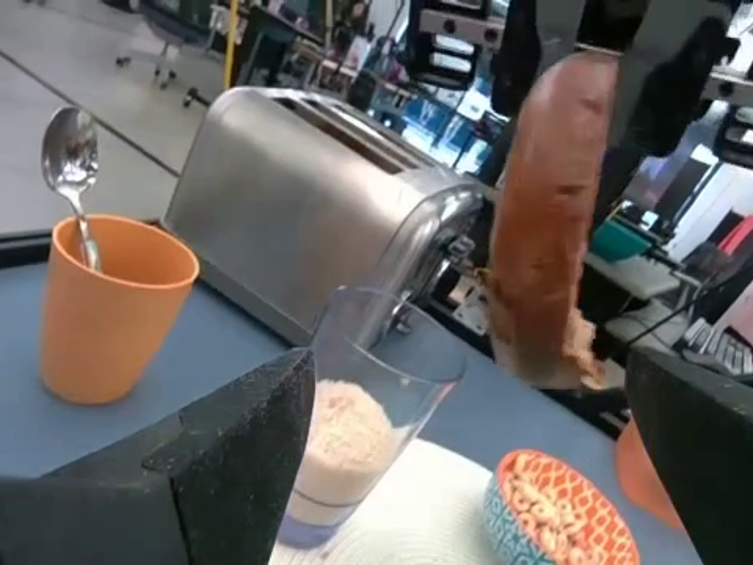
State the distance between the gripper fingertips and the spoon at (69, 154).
Around 30.6 cm
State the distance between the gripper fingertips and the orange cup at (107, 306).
Around 27.0 cm
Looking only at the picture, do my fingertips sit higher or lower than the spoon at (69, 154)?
Lower
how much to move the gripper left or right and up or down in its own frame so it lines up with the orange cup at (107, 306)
Left: 19.5 cm, then down: 5.6 cm
